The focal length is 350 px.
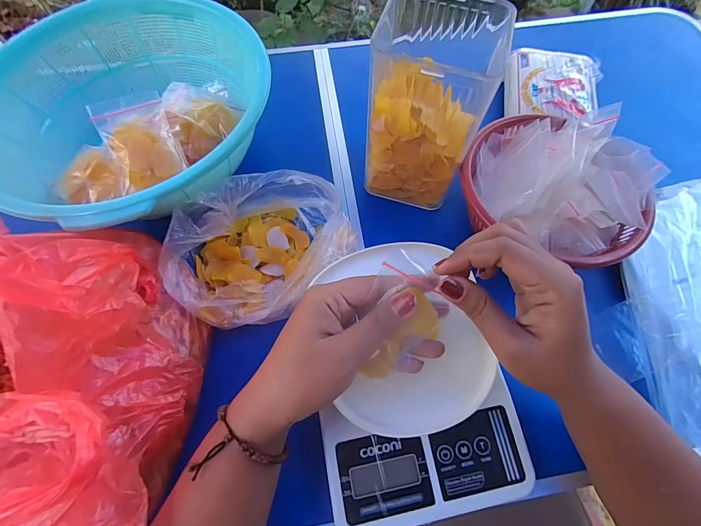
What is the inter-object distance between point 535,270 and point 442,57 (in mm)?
242

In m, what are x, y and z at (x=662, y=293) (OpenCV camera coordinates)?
(0.291, 0.028, 0.319)

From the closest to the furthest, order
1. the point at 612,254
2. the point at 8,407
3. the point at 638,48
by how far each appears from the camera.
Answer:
the point at 8,407
the point at 612,254
the point at 638,48

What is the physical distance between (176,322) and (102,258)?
89 millimetres

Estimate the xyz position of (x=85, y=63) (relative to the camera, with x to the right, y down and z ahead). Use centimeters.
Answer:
(-32.5, -24.6, 43.4)

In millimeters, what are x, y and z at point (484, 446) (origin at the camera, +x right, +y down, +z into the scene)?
(109, 147, 285)

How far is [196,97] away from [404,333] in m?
0.336

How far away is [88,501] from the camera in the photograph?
219 millimetres

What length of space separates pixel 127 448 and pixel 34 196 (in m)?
0.279

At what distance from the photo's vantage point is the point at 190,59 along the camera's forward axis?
17.96 inches

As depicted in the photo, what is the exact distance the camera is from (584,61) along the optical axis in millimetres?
451

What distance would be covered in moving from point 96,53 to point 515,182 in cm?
51.7

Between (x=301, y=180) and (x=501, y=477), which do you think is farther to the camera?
(x=301, y=180)

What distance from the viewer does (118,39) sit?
43.5 centimetres

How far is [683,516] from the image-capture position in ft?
0.744

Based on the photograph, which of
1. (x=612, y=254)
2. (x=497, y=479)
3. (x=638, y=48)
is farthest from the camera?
(x=638, y=48)

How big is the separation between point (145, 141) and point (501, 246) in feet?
1.065

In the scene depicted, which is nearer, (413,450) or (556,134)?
(413,450)

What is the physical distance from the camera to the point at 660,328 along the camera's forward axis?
1.016ft

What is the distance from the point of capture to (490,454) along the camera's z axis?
28.3 centimetres

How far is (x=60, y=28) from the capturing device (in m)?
0.402

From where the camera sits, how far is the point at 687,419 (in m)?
0.295

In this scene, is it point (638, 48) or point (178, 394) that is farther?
point (638, 48)
